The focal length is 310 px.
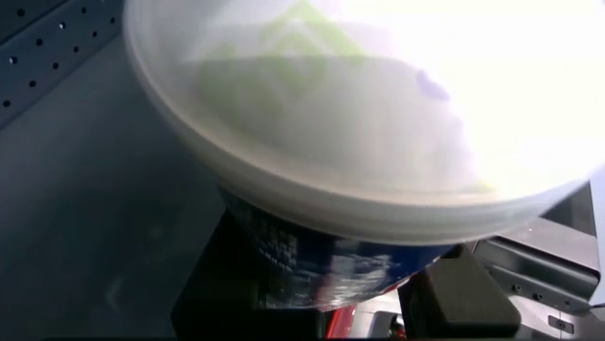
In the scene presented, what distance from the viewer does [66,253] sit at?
21.4 cm

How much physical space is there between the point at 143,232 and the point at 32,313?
77mm

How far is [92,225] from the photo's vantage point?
22.5 centimetres

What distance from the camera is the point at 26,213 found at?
0.737 feet

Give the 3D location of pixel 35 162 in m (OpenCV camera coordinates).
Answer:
(-0.208, -0.006, 0.244)

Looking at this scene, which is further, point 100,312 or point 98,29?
point 98,29

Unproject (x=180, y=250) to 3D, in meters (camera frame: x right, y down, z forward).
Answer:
(-0.087, 0.057, 0.223)

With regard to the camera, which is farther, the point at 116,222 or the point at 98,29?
the point at 98,29

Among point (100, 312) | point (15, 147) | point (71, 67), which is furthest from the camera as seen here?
point (71, 67)

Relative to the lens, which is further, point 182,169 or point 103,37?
point 103,37

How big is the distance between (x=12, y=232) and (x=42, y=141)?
7.7cm

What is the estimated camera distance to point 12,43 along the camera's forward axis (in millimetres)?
244

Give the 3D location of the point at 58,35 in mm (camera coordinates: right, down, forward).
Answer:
(-212, -117, 274)

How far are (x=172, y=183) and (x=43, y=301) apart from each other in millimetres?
108

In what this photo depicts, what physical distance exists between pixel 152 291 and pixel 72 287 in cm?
5.1

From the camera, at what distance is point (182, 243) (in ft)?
0.740

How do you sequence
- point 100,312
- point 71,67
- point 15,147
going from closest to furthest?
point 100,312 < point 15,147 < point 71,67

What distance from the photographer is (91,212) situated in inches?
9.06

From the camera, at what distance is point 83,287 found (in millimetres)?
205

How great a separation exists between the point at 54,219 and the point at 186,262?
10.1 cm

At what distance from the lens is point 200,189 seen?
249mm

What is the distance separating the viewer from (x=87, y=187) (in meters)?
0.239

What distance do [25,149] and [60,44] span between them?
9.9 centimetres
